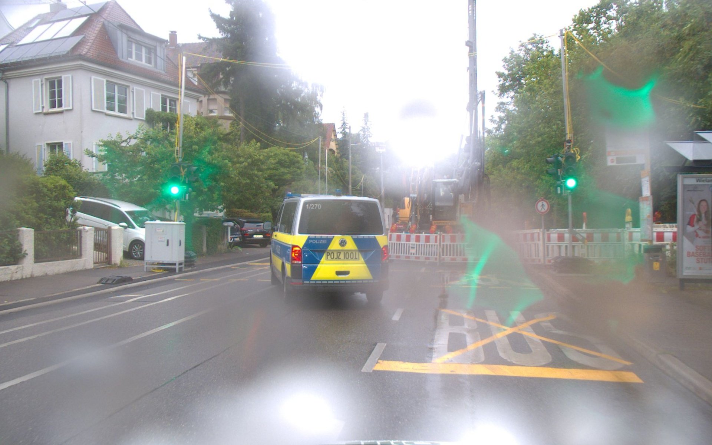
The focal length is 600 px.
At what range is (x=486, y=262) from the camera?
69.1 ft

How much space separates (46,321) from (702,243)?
11935 millimetres

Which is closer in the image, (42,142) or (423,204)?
(423,204)

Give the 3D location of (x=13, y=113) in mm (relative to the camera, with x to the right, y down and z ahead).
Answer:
(-17561, -5051, 30189)

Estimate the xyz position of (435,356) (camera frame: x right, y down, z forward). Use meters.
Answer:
(0.87, 1.54, 7.01)

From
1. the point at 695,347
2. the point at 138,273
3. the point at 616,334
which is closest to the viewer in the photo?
the point at 695,347

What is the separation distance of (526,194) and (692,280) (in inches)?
1146

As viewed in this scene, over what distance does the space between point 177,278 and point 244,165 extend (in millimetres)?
7793

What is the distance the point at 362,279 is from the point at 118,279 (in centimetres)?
660

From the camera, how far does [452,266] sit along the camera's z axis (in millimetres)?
20381

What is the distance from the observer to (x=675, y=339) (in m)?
7.26

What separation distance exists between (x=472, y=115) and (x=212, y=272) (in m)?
37.5

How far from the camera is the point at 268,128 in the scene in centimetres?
4278

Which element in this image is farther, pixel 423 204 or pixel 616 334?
pixel 423 204

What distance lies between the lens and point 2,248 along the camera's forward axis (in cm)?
1312

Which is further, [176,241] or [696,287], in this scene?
[176,241]

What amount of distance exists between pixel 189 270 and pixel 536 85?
18637 mm

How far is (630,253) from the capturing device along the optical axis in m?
15.8

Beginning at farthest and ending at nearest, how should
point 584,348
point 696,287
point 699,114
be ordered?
point 699,114, point 696,287, point 584,348

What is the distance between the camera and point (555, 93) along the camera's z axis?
2540 centimetres

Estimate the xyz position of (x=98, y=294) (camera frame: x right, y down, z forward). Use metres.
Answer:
(-5.38, 1.48, 12.22)

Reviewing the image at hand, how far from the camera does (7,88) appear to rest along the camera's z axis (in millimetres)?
30235

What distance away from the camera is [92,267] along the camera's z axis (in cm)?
1627
